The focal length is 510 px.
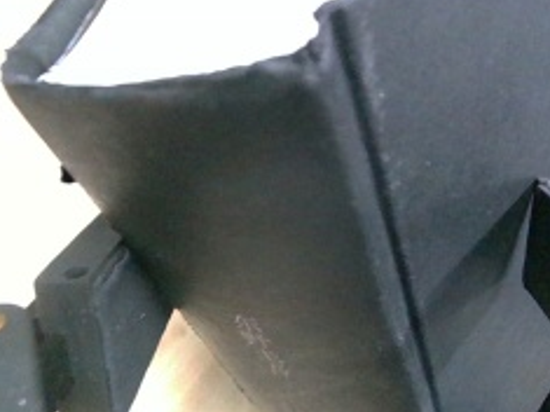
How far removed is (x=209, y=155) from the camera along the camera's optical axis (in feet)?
0.202

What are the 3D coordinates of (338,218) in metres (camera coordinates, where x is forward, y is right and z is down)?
(0.064, 0.008, 0.002)

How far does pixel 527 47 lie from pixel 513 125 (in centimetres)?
1.1

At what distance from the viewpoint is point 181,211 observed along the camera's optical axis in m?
0.062

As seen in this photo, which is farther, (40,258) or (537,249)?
(40,258)

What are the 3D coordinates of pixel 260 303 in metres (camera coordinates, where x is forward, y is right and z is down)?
(0.080, -0.002, 0.015)

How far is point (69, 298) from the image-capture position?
0.226 feet

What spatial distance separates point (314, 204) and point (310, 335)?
0.030 metres

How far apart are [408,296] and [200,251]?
0.099 ft

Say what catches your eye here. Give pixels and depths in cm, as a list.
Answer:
- book [303,202]: 6.3 cm

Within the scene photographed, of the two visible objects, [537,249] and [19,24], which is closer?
[537,249]

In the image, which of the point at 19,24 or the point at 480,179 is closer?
the point at 480,179

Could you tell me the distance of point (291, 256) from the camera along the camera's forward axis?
71 millimetres

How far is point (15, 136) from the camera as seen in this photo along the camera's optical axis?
23.4cm

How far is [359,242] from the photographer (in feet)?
0.219

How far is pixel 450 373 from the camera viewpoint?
8.5cm

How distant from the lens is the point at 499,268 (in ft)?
0.281
